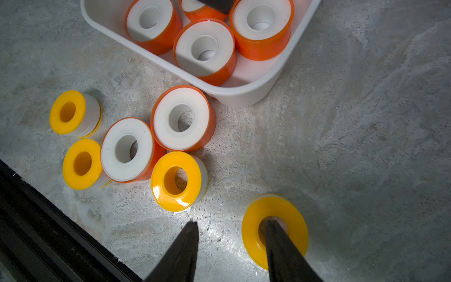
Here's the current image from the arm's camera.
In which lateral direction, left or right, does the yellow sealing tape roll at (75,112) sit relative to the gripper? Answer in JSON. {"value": "left"}
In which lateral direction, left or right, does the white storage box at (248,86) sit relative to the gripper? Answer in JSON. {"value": "right"}
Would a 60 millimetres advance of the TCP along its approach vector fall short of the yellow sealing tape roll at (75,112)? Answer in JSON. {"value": true}
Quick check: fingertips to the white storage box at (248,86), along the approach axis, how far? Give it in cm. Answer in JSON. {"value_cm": 6}
